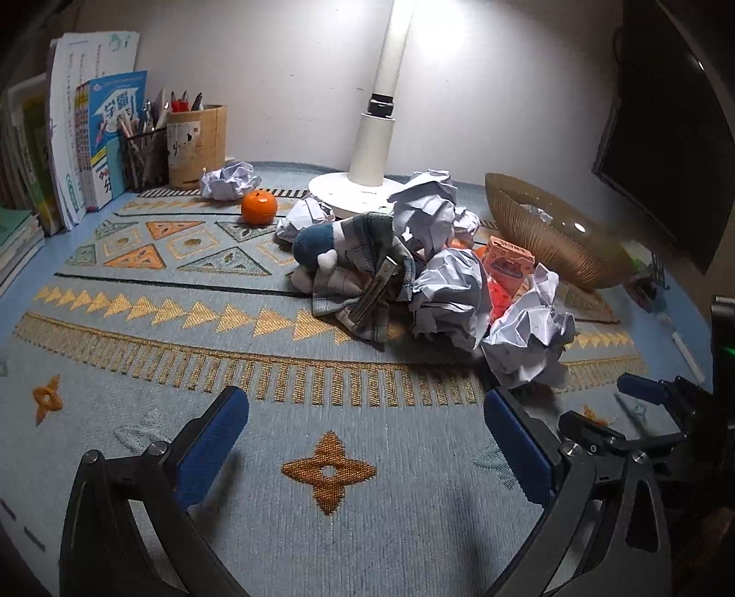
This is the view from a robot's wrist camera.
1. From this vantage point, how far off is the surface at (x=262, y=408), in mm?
136 mm.
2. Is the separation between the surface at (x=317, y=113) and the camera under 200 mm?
Nope.
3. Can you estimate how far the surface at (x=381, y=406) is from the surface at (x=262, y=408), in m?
0.066 m.
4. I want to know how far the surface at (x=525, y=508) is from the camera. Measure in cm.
10.9 cm.
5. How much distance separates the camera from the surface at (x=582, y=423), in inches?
5.0 in.
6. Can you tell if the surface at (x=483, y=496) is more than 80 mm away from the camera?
Yep.
